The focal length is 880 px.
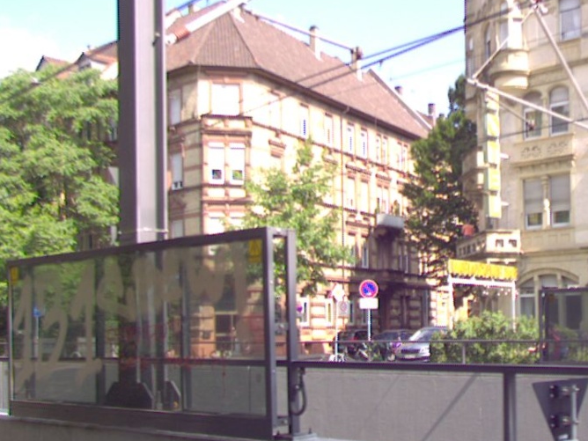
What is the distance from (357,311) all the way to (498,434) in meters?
16.8

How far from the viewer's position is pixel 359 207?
59853 mm

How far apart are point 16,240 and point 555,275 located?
2567 cm

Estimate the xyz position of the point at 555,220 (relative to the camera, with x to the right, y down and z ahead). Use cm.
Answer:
(1042, -3, 3403)

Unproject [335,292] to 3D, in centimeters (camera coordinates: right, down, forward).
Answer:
(202, 325, 4089)

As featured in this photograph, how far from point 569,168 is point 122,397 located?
97.8 feet

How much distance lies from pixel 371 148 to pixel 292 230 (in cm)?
5718

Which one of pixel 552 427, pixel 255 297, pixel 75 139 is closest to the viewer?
pixel 255 297

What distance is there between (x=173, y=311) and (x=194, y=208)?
4463cm

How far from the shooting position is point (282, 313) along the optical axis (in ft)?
16.1

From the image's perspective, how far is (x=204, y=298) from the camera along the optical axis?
5291 mm

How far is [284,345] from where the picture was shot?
4925 millimetres

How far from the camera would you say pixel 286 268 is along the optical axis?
502 centimetres

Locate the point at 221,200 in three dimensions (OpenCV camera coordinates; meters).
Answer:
(-3.77, -1.00, 48.74)

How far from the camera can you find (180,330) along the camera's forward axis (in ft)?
18.0

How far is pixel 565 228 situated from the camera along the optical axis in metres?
33.3

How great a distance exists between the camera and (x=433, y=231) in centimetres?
5646

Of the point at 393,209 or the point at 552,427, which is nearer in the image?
the point at 552,427

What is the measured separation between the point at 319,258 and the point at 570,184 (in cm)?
1057

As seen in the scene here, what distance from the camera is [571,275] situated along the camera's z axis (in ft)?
107

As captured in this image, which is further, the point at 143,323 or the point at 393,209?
the point at 393,209

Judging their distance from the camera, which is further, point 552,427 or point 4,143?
point 4,143

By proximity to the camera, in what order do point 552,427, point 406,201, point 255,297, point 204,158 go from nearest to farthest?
point 255,297, point 552,427, point 204,158, point 406,201
